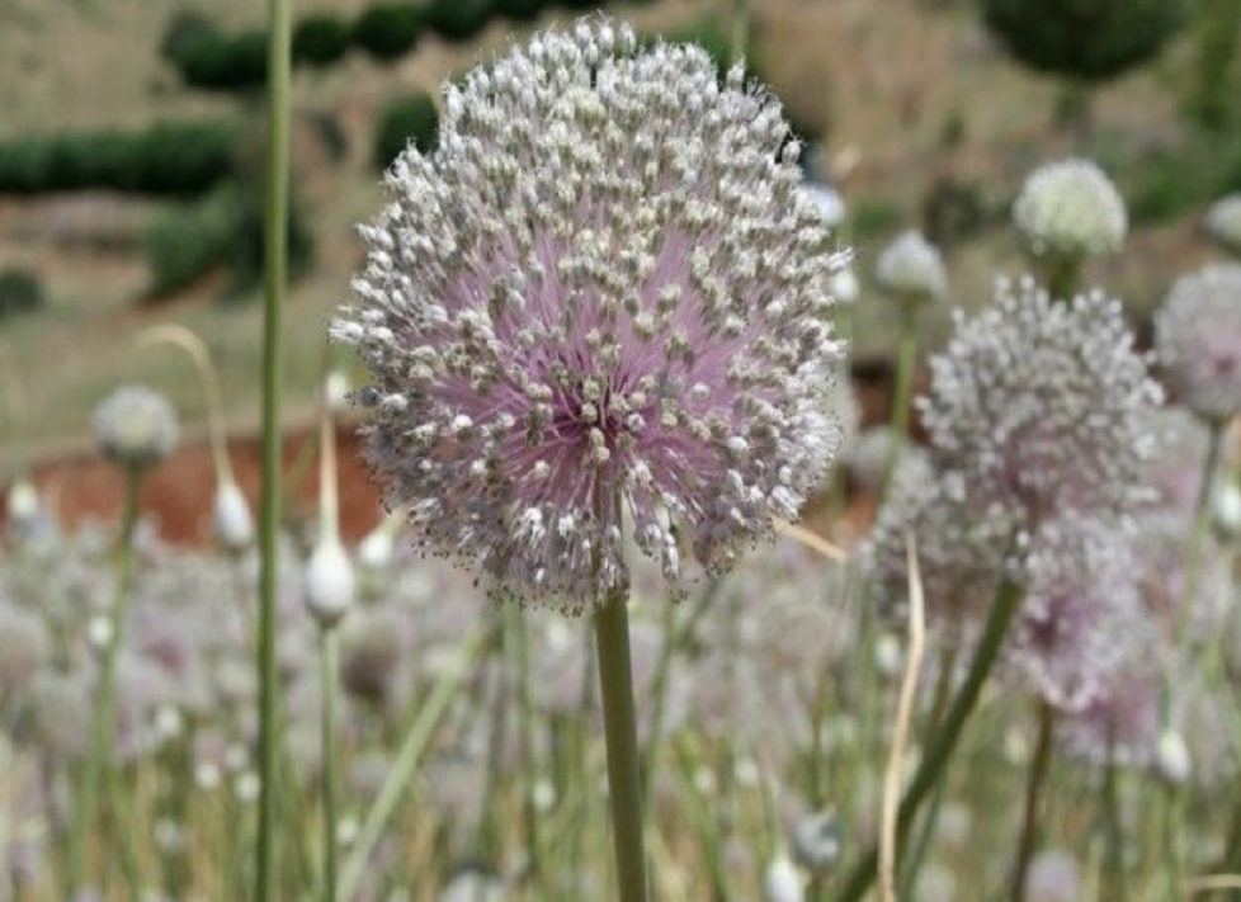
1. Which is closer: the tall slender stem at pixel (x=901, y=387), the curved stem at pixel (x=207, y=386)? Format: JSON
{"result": "curved stem"}
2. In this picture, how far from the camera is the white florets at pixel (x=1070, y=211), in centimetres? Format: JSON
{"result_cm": 106.0}
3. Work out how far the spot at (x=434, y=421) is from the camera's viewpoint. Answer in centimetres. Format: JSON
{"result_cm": 78.0}
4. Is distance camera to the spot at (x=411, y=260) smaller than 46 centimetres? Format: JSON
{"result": false}
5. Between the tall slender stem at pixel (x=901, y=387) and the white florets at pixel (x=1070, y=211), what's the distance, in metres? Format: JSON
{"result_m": 0.173}
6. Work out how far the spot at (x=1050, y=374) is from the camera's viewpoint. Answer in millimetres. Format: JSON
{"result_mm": 1004}
